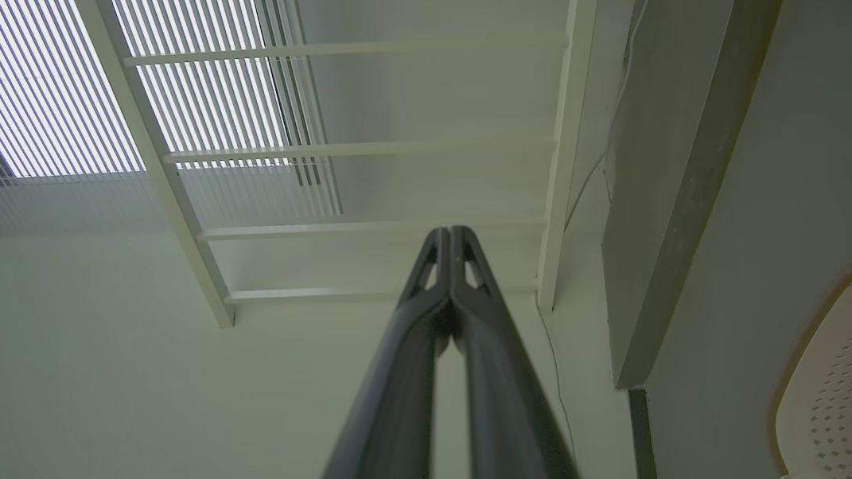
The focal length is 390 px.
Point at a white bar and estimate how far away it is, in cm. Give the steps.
Pixel: (546, 39)
Opposite edges: (123, 59), (566, 39)
Apparent size = √((566 - 123)² + (59 - 39)²) = 443 px
True size ≈ 81.2 cm
Depth = focal length · true size / apparent size = 390 · 81.2 / 443 = 71.5 cm
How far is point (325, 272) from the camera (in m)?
1.054
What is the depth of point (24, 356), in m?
1.011
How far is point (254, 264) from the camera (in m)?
1.064
